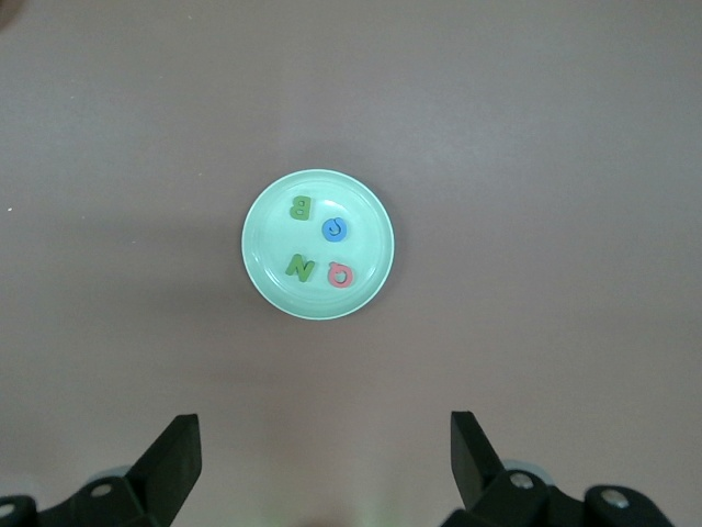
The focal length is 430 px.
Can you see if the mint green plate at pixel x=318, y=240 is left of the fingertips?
Yes
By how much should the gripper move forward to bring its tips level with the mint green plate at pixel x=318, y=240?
The forward distance from the fingertips along the approach axis to the mint green plate at pixel x=318, y=240 is 41.8cm.
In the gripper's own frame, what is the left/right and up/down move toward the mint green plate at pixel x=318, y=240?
Aligning the claw with the mint green plate at pixel x=318, y=240 in the gripper's frame takes 3.2cm to the left and 4.4cm up.
